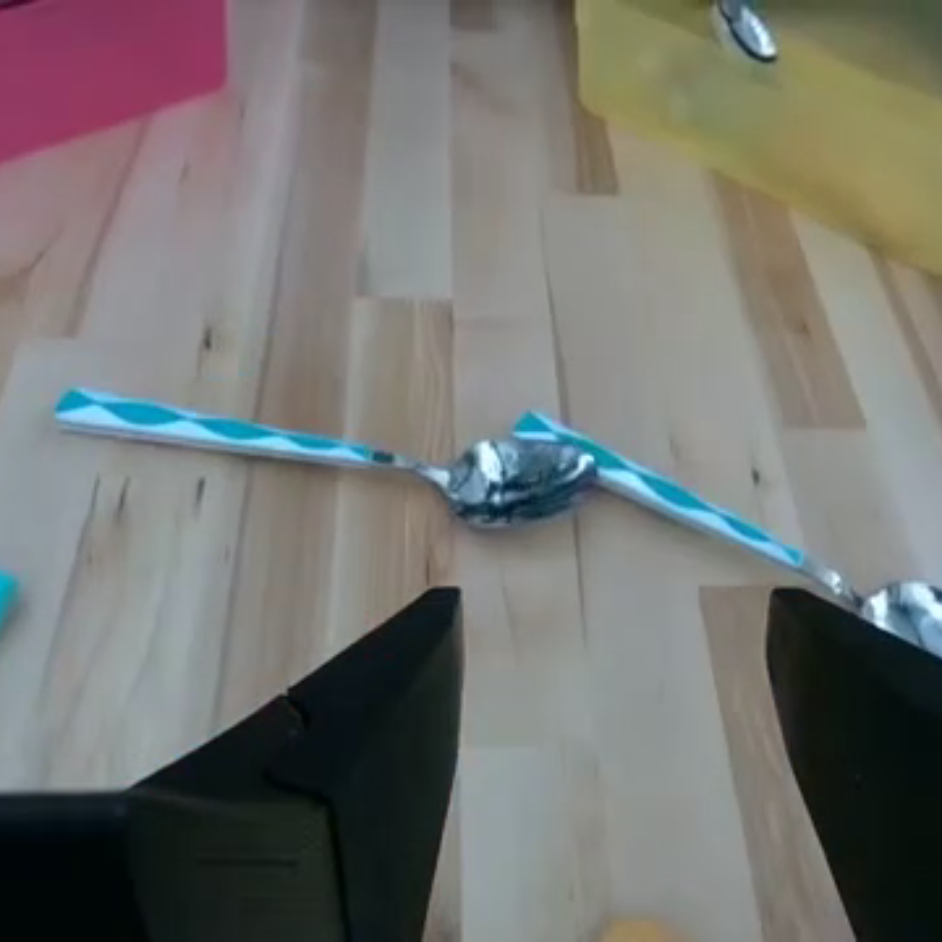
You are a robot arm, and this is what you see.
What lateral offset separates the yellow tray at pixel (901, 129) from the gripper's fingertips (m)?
Right by 0.155 m.
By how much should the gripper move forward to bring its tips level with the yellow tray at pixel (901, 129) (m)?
0.325 m.
